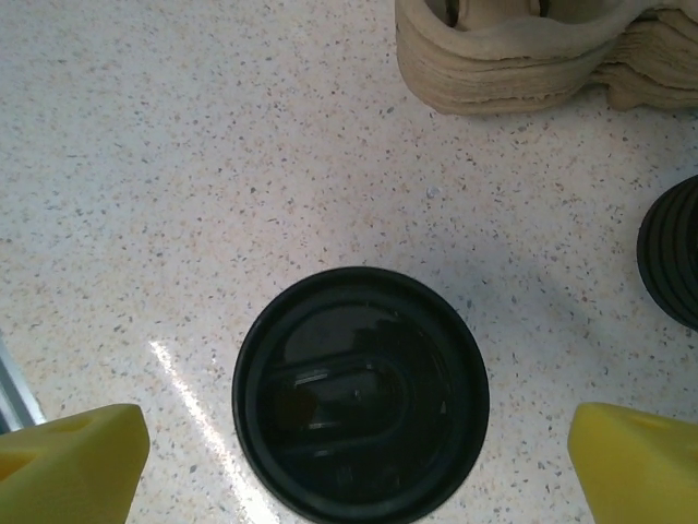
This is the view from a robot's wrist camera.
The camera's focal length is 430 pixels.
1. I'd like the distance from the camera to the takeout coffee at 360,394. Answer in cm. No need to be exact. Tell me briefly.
Looking through the camera, the takeout coffee at 360,394 is about 14 cm away.
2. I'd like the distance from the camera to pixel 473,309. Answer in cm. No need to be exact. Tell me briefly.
Looking through the camera, pixel 473,309 is about 25 cm away.
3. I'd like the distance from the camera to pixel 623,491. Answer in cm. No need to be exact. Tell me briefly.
Looking through the camera, pixel 623,491 is about 8 cm away.
